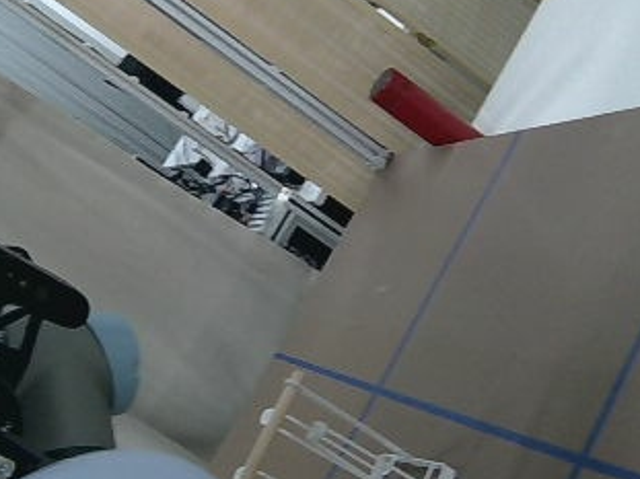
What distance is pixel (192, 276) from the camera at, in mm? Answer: 2066
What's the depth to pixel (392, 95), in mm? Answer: 1478
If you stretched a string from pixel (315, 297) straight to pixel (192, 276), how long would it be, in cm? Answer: 55.9
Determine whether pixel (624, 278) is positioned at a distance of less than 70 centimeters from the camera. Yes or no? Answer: no
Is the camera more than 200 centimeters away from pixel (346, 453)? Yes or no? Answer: no
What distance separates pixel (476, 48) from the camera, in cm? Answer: 217.2
